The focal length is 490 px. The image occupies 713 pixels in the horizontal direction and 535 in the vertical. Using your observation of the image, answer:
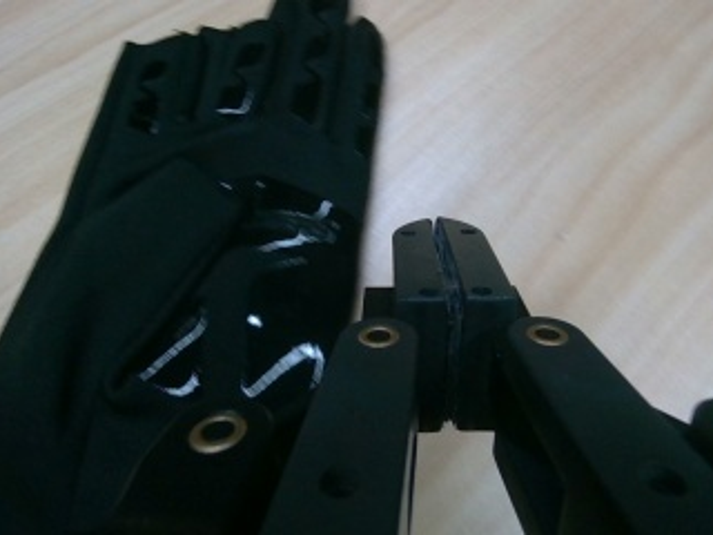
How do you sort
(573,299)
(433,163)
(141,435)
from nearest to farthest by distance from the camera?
1. (141,435)
2. (573,299)
3. (433,163)

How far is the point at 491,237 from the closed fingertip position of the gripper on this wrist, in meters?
0.051

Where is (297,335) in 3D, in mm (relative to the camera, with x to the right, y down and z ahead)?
(-15, 18, 131)

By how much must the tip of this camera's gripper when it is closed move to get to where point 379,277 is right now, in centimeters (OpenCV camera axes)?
(-1.2, 0.1, 3.8)

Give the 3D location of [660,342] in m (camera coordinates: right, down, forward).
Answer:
(0.091, 0.022, 0.136)

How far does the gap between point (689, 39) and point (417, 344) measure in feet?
0.610

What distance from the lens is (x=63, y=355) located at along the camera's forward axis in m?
0.138

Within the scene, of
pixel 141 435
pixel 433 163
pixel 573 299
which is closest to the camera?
pixel 141 435

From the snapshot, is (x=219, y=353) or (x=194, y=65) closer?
(x=219, y=353)

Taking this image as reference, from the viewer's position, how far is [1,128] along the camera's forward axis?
0.614 feet

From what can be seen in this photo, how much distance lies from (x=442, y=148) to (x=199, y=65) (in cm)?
9.5

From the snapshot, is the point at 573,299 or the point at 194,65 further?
the point at 194,65

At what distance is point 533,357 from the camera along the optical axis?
0.226 feet

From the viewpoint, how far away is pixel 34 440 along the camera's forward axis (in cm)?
13.1

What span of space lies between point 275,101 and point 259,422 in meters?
0.134

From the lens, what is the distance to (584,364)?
6.6 cm

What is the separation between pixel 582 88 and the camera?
0.563ft

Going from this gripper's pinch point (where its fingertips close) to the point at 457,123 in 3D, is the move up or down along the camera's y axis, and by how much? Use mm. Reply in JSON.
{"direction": "up", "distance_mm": 54}

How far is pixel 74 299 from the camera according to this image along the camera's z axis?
14.3 cm

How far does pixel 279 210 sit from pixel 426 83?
2.95 inches

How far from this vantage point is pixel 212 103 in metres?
0.174

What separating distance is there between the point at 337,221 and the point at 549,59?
10.5 cm

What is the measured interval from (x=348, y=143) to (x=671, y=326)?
117 mm

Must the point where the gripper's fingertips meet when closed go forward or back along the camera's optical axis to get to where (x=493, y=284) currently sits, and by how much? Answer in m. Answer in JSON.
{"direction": "back", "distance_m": 0.023}

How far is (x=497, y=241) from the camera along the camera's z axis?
0.152m

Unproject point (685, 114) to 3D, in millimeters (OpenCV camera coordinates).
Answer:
(118, -55, 163)

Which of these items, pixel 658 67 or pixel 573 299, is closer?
pixel 573 299
